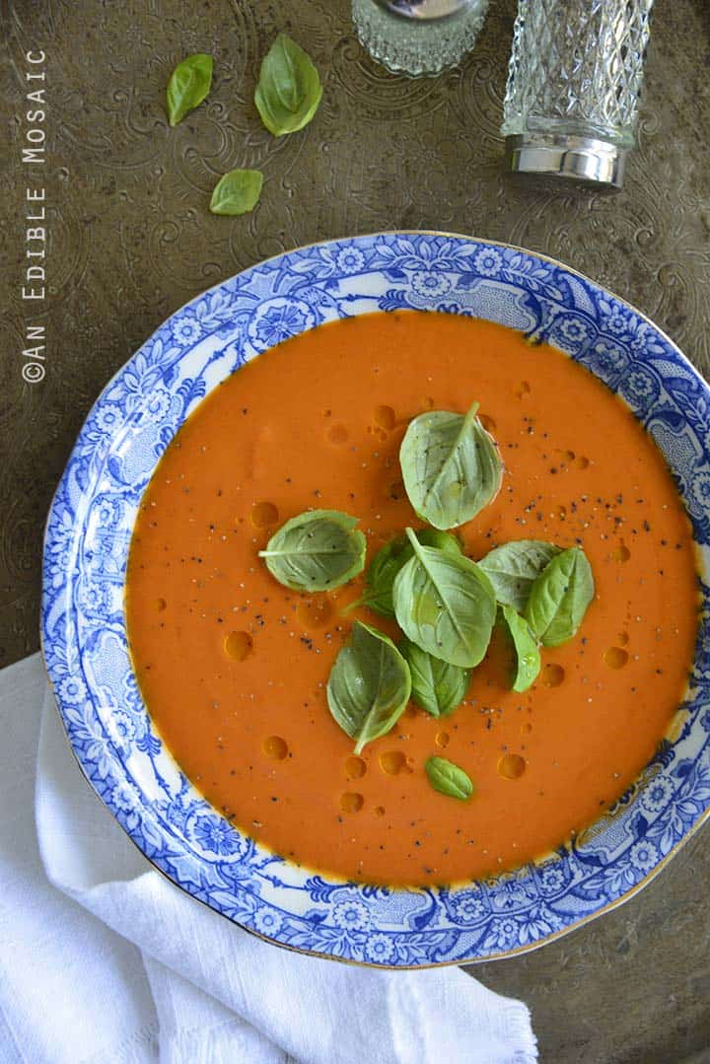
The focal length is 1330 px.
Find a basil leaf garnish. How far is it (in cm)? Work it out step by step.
Location: (445, 604)
Endpoints: (406, 529), (477, 664)
Size in pixels = sqrt((477 - 406)^2 + (664 - 529)^2) = 153 px
Physical size: about 4.6 cm
Depth = focal length * physical size / size in pixels = 1330 * 4.6 / 153 = 40.0 cm
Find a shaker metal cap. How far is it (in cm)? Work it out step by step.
Location: (566, 158)
Endpoints: (506, 148), (624, 166)
Size in pixels = sqrt((624 - 506)^2 + (166 - 148)^2) = 119 px
Physical size: about 3.8 cm
Depth = focal length * physical size / size in pixels = 1330 * 3.8 / 119 = 42.5 cm
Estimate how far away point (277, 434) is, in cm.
42.0
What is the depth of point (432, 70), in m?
0.436
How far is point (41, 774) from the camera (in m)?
0.426
